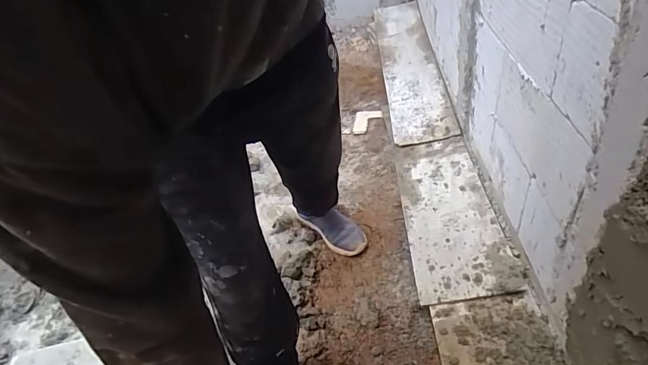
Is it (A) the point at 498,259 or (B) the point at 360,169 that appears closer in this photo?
(A) the point at 498,259

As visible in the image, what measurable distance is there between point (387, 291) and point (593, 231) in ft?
1.911

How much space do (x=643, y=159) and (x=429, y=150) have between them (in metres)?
0.968

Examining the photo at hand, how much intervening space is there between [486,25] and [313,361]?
1042mm

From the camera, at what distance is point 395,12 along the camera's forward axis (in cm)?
234.2

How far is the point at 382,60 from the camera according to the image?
2.073m

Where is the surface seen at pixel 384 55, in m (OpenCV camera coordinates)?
(0.306, -0.638, 2.114)

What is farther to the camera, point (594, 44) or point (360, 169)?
point (360, 169)

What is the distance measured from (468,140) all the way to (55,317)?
56.94 inches

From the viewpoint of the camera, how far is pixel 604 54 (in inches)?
25.78

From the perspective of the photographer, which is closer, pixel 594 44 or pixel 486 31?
pixel 594 44

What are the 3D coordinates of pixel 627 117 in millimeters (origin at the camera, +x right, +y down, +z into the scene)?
(432, -93, 600)

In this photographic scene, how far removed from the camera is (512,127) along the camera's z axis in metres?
1.078

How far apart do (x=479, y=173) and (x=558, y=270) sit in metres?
0.548

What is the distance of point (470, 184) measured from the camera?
1340 mm

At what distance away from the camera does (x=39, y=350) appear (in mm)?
1177

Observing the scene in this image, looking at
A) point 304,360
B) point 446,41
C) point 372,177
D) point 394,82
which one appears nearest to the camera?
point 304,360

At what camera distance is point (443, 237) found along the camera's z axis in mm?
1208

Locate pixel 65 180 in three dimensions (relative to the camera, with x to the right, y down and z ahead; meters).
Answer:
(-0.152, -0.001, 0.247)

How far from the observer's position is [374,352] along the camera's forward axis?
3.407ft

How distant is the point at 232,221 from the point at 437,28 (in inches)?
64.28

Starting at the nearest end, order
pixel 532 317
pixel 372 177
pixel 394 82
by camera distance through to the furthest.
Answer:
pixel 532 317 → pixel 372 177 → pixel 394 82

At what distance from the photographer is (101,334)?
0.382m
